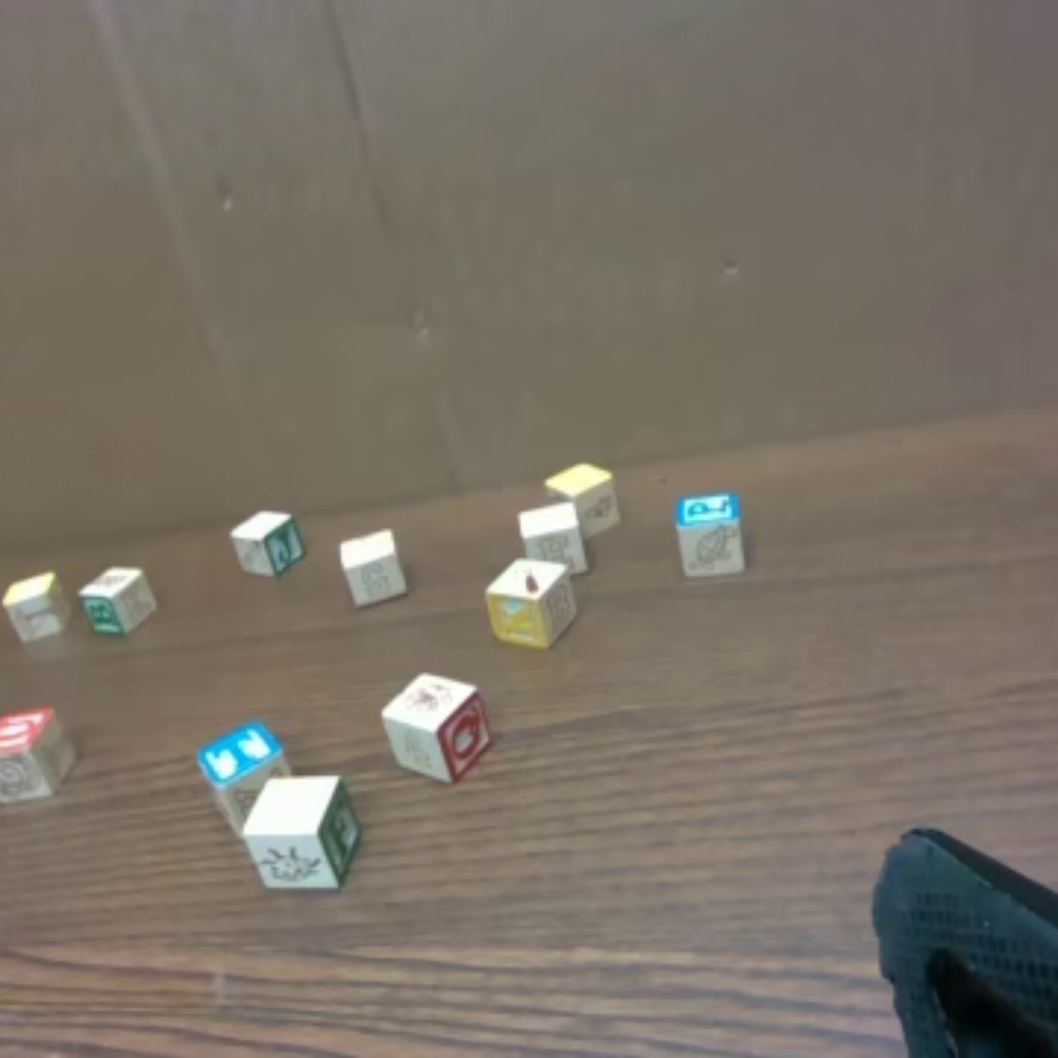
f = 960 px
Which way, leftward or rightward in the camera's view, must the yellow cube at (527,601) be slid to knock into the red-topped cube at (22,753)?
leftward
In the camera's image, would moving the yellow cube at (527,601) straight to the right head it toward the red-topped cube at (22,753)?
no
